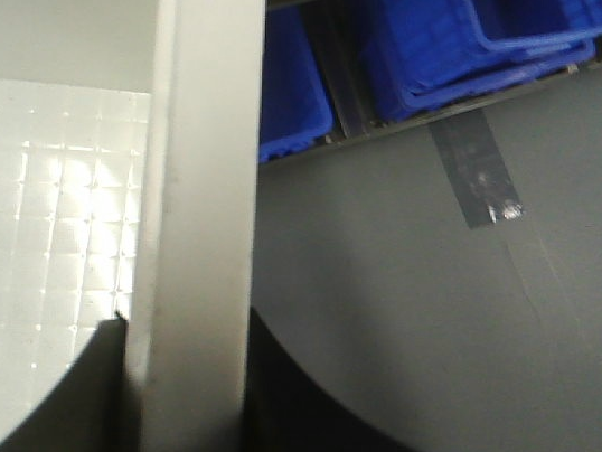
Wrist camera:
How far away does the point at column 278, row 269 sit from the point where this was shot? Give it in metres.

1.281 m

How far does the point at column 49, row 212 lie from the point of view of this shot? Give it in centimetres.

28.3 cm

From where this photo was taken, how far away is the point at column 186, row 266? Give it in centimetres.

9.2 cm

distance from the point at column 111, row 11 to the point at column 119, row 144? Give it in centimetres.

8.5 cm

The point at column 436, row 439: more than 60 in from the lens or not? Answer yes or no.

No

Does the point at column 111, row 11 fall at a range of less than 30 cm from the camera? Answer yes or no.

Yes

